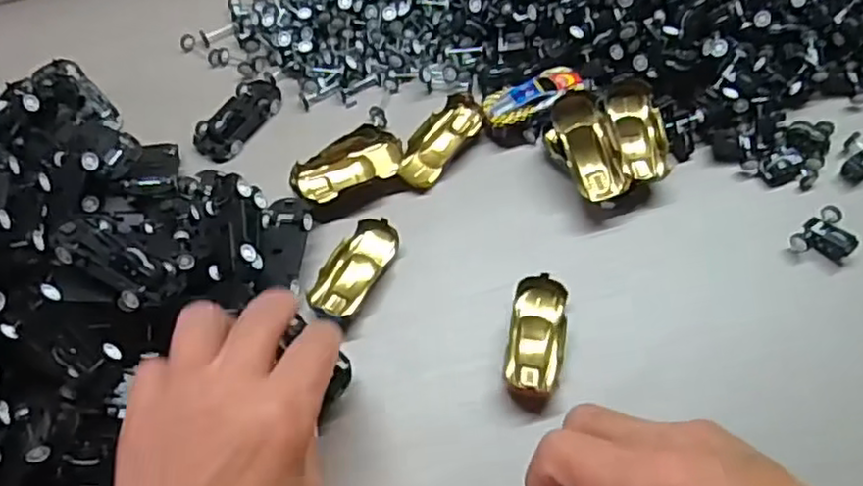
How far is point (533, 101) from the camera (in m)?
0.409
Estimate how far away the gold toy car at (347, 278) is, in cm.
37.1
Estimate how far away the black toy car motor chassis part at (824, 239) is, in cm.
37.3
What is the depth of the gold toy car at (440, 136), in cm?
41.7
